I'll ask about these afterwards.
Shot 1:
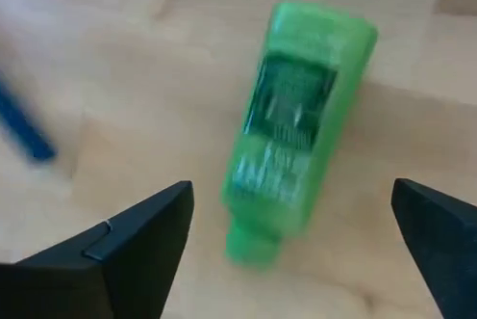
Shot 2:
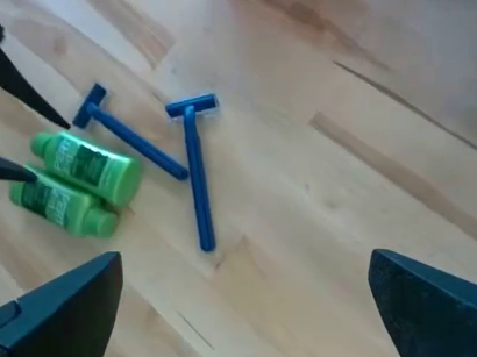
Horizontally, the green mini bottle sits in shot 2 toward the left.
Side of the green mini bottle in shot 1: right.
